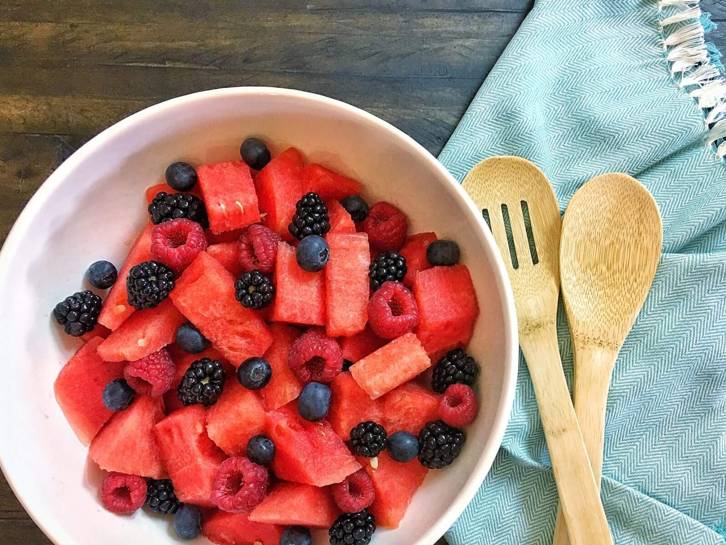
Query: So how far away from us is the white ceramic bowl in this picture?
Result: Roughly 38.6 centimetres.
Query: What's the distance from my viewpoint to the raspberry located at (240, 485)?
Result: 36.7 centimetres or so.
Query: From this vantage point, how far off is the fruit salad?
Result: 37.6 centimetres, roughly.
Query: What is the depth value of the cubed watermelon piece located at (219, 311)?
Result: Its depth is about 36.0 centimetres.
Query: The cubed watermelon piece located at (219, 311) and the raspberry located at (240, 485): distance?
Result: Somewhere around 8.3 centimetres.
